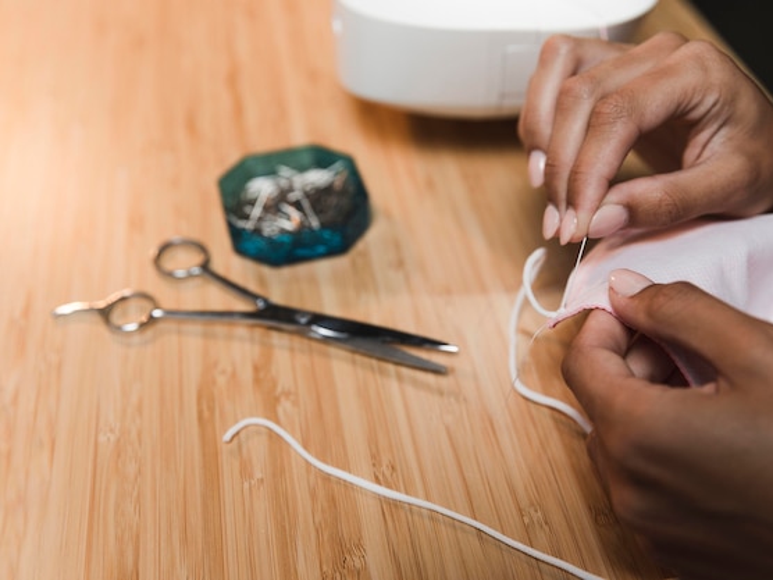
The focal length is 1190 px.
How far apart, point to point, are the scissors handle ring @ (128, 310) and the scissors @ (262, 313)? A rough figure will do. Don't use digits. -> Six centimetres.
What's the physical length of the scissors @ (262, 313)? A rough figure will do. Don't use digits. -> Sixteen centimetres.
Quick check: width of the scissors handle ring @ (128, 310)? A rough figure will do. Don't use digits. -> Two centimetres.
What's the distance from my viewpoint to the scissors handle ring @ (128, 310)? A rough figure will do. Don't use digits. -> Forty-eight centimetres.
